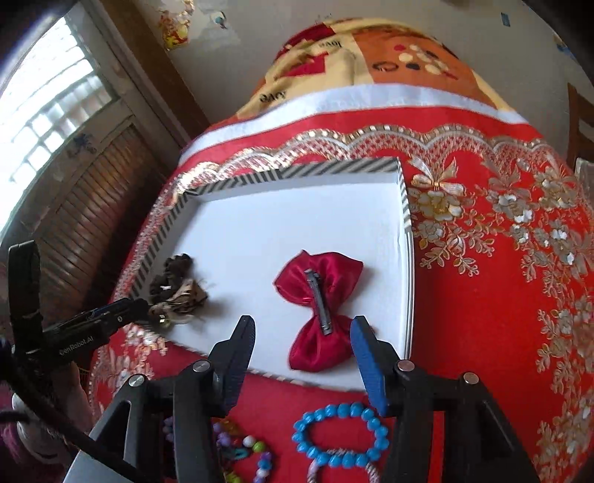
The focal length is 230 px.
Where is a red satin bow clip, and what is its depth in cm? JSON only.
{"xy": [314, 351], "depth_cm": 16.5}
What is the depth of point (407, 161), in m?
0.247
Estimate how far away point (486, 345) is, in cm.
12.9
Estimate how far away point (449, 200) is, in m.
0.209
